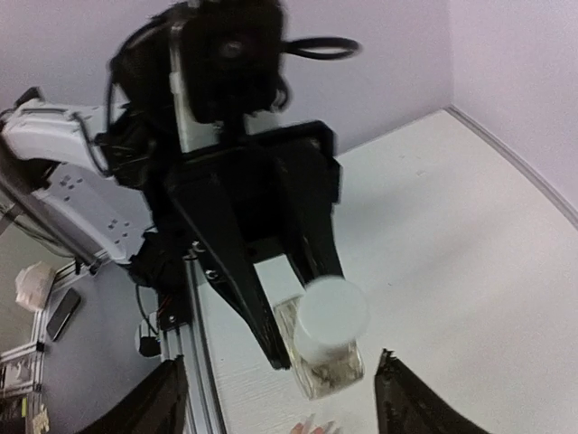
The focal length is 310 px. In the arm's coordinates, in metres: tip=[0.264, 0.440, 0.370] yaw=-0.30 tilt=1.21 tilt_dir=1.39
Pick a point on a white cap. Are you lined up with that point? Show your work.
White cap: at (331, 320)
Where the gripper would land, going straight down: (291, 374)
Offset right in the picture ≈ 0.018 m
Offset up in the picture ≈ 0.011 m
Picture right, in the arm's axes = (cos(yaw), sin(yaw)) = (cos(-0.30), sin(-0.30)) = (0.955, -0.296)
Picture up, in the arm's axes = (-sin(yaw), cos(yaw)) = (0.296, 0.955)
Move = offset right × picture right + offset up × picture up = 0.018 × (0.955, -0.296) + 0.011 × (0.296, 0.955) = (0.020, 0.005) m
Target = tip + move = (0.264, 0.440) + (0.020, 0.005) = (0.284, 0.445) m
Length of the move = √(0.020² + 0.005²) = 0.021 m
Lined up (within 0.02 m)? 0.021 ≥ 0.02, so no
